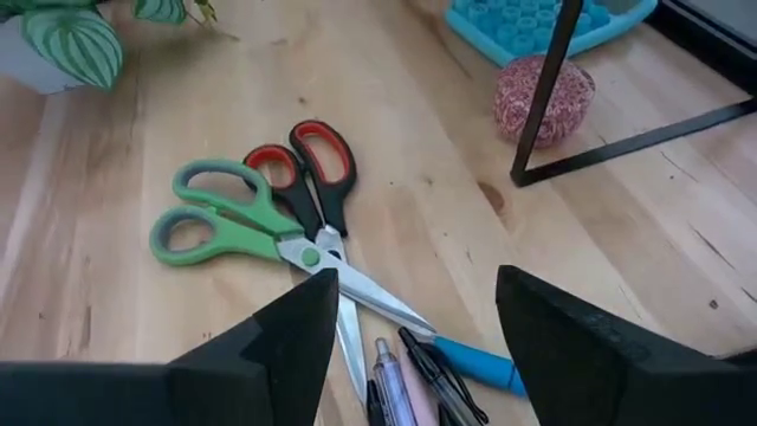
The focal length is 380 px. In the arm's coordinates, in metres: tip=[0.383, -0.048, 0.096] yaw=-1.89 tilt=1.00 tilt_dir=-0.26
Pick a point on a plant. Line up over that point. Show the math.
Plant: at (66, 31)
Where the gripper would land: (419, 371)
Offset right in the image ≈ -0.233 m
Offset up in the image ≈ 0.213 m
Image right, in the arm's axes = (cos(yaw), sin(yaw)) = (cos(-1.89), sin(-1.89)) = (-0.314, -0.949)
Image up, in the arm's axes = (-sin(yaw), cos(yaw)) = (0.949, -0.314)
Move = offset right × image right + offset up × image up = -0.233 × (-0.314, -0.949) + 0.213 × (0.949, -0.314) = (0.275, 0.154) m
New position = tip + move = (0.383, -0.048) + (0.275, 0.154) = (0.658, 0.106) m
Distance to move = √(0.275² + 0.154²) = 0.315 m
Lined up to begin with (within 0.02 m)? 0.315 ≥ 0.02, so no
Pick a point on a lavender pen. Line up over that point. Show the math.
Lavender pen: at (387, 372)
Where the gripper would land: (419, 371)
Offset right in the image ≈ -0.015 m
Offset up in the image ≈ 0.000 m
Image right, in the arm's axes = (cos(yaw), sin(yaw)) = (cos(-1.89), sin(-1.89)) = (-0.314, -0.949)
Image up, in the arm's axes = (-sin(yaw), cos(yaw)) = (0.949, -0.314)
Move = offset right × image right + offset up × image up = -0.015 × (-0.314, -0.949) + 0.000 × (0.949, -0.314) = (0.005, 0.014) m
New position = tip + move = (0.383, -0.048) + (0.005, 0.014) = (0.388, -0.034) m
Distance to move = √(0.005² + 0.014²) = 0.015 m
Lined up to begin with (within 0.02 m)? 0.015 < 0.02, so yes
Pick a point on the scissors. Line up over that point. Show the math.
Scissors: at (324, 230)
Where the gripper would land: (419, 371)
Offset right in the image ≈ -0.053 m
Offset up in the image ≈ 0.085 m
Image right, in the arm's axes = (cos(yaw), sin(yaw)) = (cos(-1.89), sin(-1.89)) = (-0.314, -0.949)
Image up, in the arm's axes = (-sin(yaw), cos(yaw)) = (0.949, -0.314)
Move = offset right × image right + offset up × image up = -0.053 × (-0.314, -0.949) + 0.085 × (0.949, -0.314) = (0.097, 0.024) m
New position = tip + move = (0.383, -0.048) + (0.097, 0.024) = (0.480, -0.024) m
Distance to move = √(0.097² + 0.024²) = 0.100 m
Lined up to begin with (within 0.02 m)? 0.100 ≥ 0.02, so no
